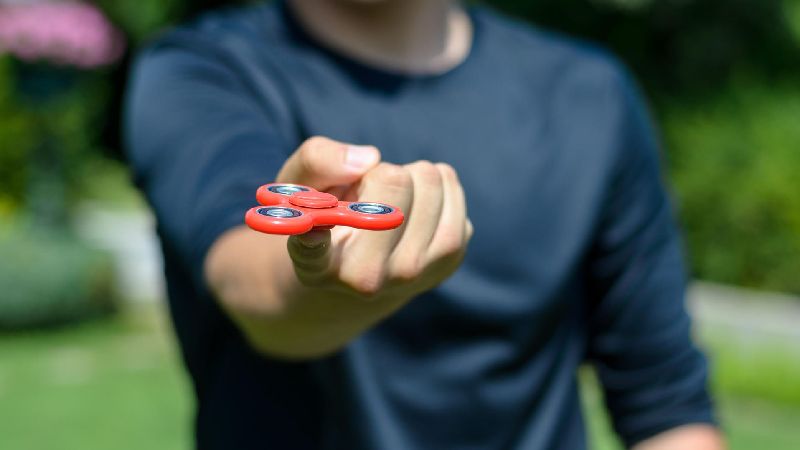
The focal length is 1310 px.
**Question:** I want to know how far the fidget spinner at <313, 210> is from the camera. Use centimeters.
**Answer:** Looking through the camera, the fidget spinner at <313, 210> is about 60.9cm away.

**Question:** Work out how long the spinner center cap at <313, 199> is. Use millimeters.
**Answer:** Tip to tip, the spinner center cap at <313, 199> measures about 23mm.

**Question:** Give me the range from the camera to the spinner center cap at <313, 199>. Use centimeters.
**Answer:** The z-distance from the camera to the spinner center cap at <313, 199> is 61.4cm.

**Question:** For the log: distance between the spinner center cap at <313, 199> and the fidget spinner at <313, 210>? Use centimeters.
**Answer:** Going straight from the spinner center cap at <313, 199> to the fidget spinner at <313, 210> covers 0.7cm.

